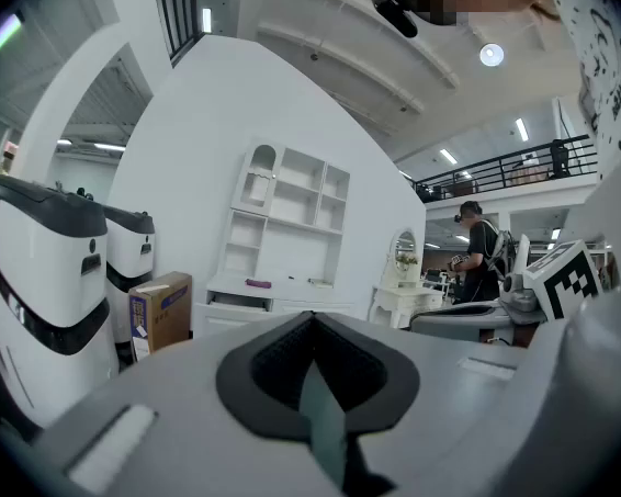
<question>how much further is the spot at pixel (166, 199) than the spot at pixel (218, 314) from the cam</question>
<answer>approx. 0.476 m</answer>
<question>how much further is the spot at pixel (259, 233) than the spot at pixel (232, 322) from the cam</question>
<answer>approx. 0.778 m</answer>
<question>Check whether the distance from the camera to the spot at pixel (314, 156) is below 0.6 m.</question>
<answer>no</answer>
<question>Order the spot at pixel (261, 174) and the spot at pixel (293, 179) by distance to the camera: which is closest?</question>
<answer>the spot at pixel (261, 174)</answer>
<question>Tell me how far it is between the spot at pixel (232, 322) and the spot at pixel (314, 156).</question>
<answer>approx. 1.383 m</answer>
